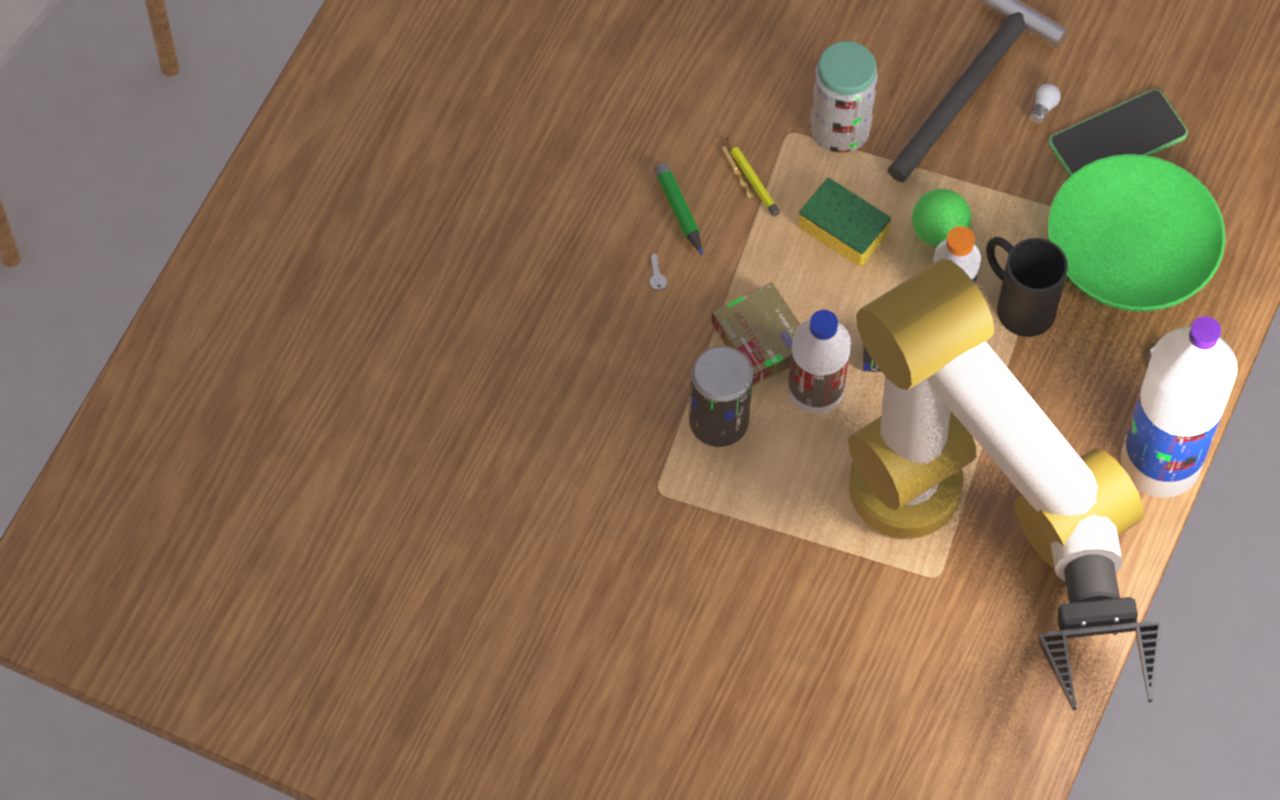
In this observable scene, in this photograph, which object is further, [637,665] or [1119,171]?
[1119,171]

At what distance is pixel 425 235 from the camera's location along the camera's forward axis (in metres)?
3.743

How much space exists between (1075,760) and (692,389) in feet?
1.839

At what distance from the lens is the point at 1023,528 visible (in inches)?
140.00

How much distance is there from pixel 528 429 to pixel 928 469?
455 millimetres

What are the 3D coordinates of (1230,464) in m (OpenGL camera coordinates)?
(0.819, -0.089, -4.616)

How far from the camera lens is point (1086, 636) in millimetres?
3450

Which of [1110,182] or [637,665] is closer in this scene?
[637,665]

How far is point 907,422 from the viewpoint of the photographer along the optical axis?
339.5cm

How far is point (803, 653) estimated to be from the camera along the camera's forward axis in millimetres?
3523

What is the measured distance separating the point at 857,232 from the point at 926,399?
1.330 feet

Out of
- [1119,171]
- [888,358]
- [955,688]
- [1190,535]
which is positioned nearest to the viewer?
[888,358]

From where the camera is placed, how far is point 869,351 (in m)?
3.312

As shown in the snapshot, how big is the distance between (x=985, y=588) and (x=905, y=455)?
0.198m

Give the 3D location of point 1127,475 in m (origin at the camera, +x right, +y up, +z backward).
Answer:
(0.513, -0.079, -3.499)

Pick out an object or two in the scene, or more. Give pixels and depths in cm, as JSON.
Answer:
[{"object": "hammer", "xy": [976, 76], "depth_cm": 381.0}]

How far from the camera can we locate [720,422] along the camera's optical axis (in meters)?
3.568

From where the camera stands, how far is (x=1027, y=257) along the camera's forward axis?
3.656 meters
